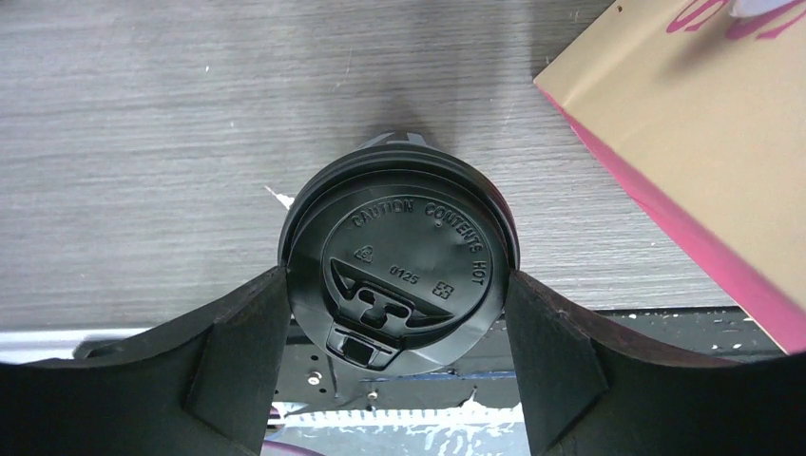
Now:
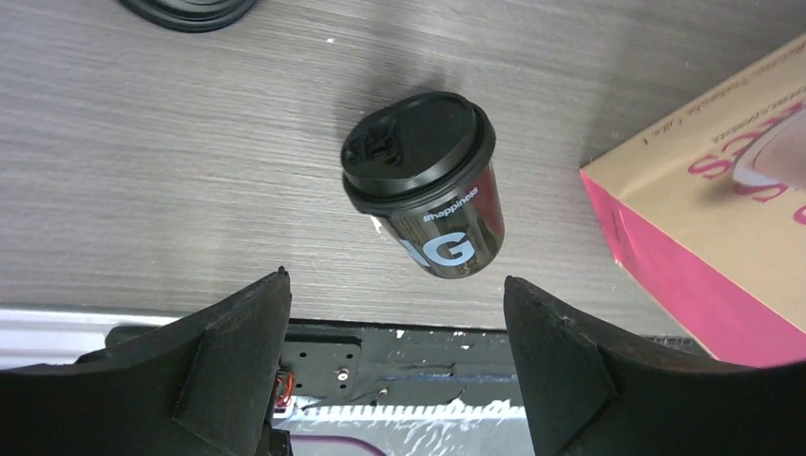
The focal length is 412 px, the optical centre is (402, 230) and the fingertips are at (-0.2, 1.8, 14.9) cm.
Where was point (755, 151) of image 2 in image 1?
out of view
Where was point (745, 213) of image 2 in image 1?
[735, 70]
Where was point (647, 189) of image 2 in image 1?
[603, 80]
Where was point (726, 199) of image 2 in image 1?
[710, 55]
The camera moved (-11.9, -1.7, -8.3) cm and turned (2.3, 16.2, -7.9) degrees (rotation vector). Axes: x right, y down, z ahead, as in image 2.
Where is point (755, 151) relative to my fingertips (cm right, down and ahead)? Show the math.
Match in image 1: out of view, so can't triangulate
Depth by eye ≈ 23.1 cm
Right of the camera ≈ 20.0 cm
Down from the camera ≈ -4.5 cm
From the fingertips = (right, down, depth) − fingertips = (20.0, -4.5, 23.1) − (-0.2, 1.8, 14.9) = (20.2, -6.3, 8.2) cm
Would the fingertips close on that exact spot? no
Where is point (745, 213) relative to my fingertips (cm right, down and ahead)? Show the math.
Match in image 1: (735, 70)
Lens distortion: small
Without the rotation = (735, 70) rotated by (-2.3, -16.2, 7.9) degrees = (586, 144)
Parallax in x = 586 − 745 = -159 px
Pixels from centre = 586 − 402 = 184 px
Depth = (focal length × move right − pixels from centre × move ahead) ÷ parallax = (412 × (-11.9) − 184 × (-8.3)) ÷ (-159) = (-4902.8 − (-1527.2)) ÷ (-159) = -3375.6 ÷ (-159) = 21.2 cm
Right of the camera ≈ 17.9 cm
Down from the camera ≈ -0.9 cm
From the fingertips = (right, down, depth) − fingertips = (17.9, -0.9, 21.2) − (-0.2, 1.8, 14.9) = (18.1, -2.7, 6.3) cm
Would the fingertips close on that exact spot? no
